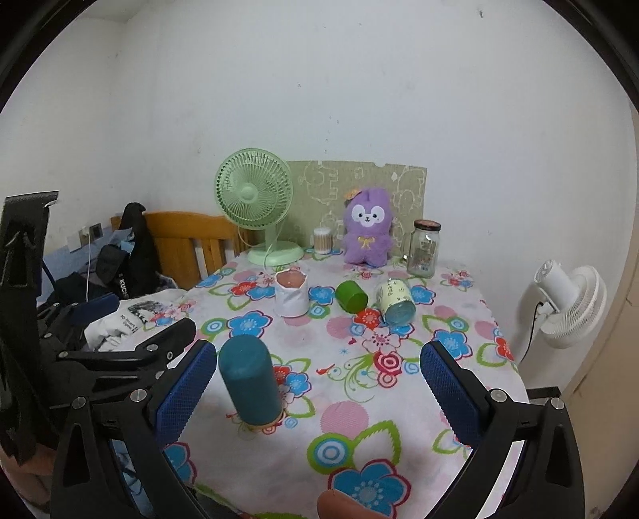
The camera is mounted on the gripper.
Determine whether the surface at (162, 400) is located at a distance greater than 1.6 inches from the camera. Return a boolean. True
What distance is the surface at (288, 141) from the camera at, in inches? 27.2 inches
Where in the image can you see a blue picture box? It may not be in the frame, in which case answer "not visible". not visible
